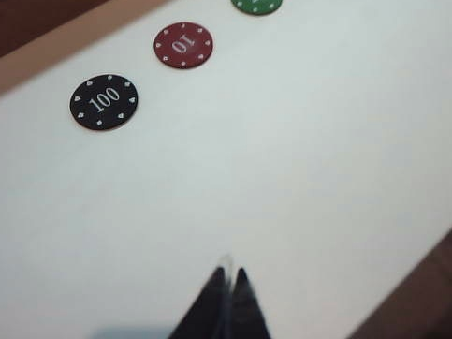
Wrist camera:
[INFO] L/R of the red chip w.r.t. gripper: left
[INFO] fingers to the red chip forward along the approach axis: 8.0 in
